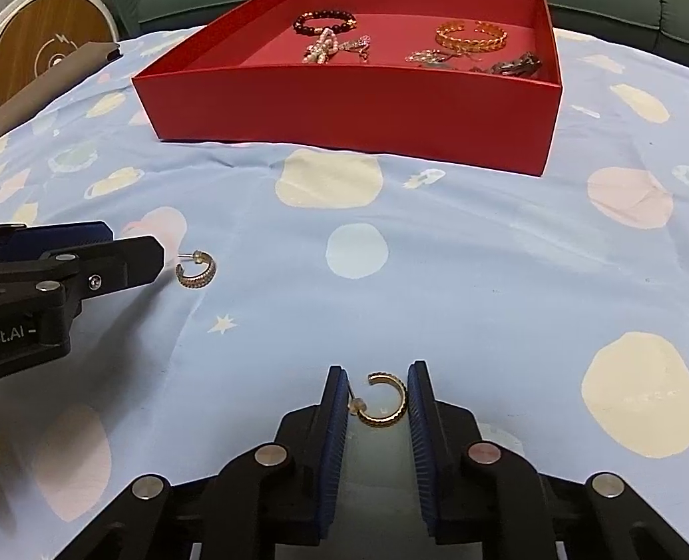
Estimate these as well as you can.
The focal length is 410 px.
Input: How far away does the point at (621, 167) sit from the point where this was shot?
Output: around 17.1 centimeters
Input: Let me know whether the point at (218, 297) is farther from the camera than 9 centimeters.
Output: yes
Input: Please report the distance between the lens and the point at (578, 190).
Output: around 16.5 centimeters
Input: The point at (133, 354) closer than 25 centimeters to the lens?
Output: yes
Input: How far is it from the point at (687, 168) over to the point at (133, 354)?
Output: around 29.3 centimeters
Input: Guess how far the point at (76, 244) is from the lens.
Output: around 15.6 centimeters
